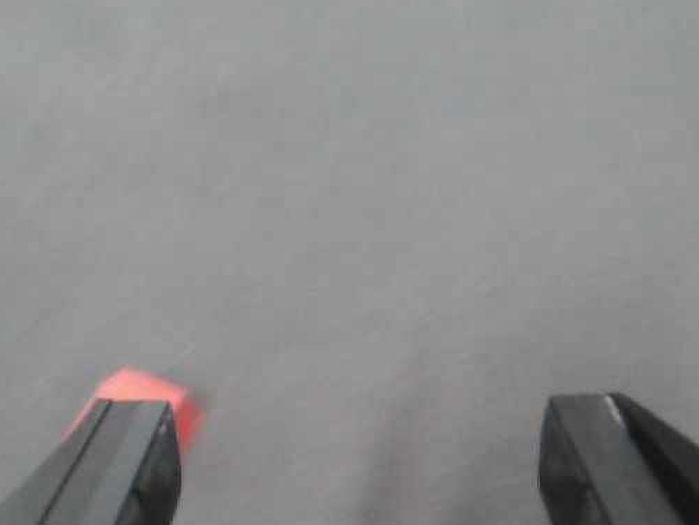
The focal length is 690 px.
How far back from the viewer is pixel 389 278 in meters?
0.38

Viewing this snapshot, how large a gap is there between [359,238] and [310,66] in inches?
6.10

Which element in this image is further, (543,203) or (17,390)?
(543,203)

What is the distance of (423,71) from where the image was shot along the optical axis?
473mm

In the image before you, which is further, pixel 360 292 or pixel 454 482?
pixel 360 292

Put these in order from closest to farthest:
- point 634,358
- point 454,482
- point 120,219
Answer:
1. point 454,482
2. point 634,358
3. point 120,219

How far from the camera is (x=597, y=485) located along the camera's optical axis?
0.307 feet

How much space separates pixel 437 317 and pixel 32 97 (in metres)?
0.33

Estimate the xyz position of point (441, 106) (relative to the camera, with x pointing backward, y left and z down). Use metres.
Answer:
(-0.453, -0.061, -0.103)

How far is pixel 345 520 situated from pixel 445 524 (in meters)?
0.04

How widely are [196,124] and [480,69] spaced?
0.20m

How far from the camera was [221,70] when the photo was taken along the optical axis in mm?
486

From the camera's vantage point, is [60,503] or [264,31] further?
[264,31]

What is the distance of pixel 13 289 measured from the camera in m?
0.39

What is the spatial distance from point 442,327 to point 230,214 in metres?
0.14

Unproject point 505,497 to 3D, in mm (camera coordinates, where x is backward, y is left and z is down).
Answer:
(-311, -70, 105)

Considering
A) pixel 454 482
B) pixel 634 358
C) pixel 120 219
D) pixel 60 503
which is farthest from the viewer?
pixel 120 219

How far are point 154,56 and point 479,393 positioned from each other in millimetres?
337

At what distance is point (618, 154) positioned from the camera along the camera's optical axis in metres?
0.42

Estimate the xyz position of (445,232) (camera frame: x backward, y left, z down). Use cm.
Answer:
(-39.5, -5.5, -1.7)

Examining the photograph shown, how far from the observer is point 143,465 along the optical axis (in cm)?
9.9

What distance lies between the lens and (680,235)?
382 millimetres

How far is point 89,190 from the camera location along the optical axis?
43.0 centimetres
